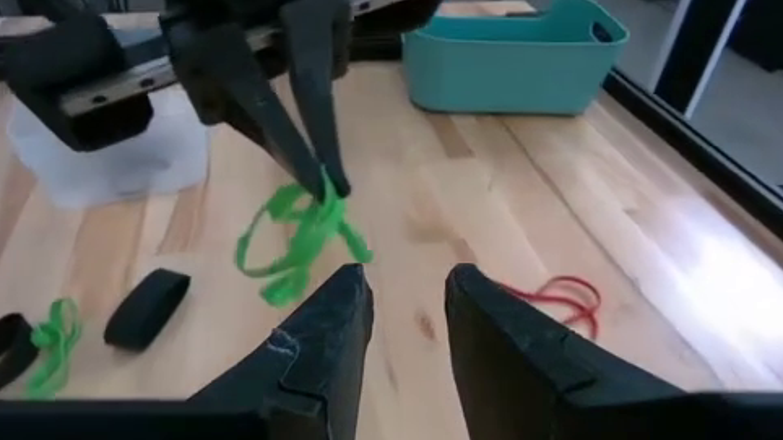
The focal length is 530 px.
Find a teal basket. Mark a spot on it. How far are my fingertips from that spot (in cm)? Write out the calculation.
Where the fingertips would meet: at (416, 289), depth ≈ 10.9 cm
Teal basket: at (499, 64), depth ≈ 46.3 cm
Forward = object depth - fingertip depth = 46.3 - 10.9 = 35.4 cm
Right of the fingertips ≈ 10.7 cm
Down from the fingertips ≈ -13.7 cm
Straight-line distance = sqrt(forward^2 + right^2 + down^2) = sqrt(35.4^2 + 10.7^2 + (-13.7)^2) = 39.4 cm
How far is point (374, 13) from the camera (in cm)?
25.9
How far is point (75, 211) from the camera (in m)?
0.376
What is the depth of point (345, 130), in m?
0.476
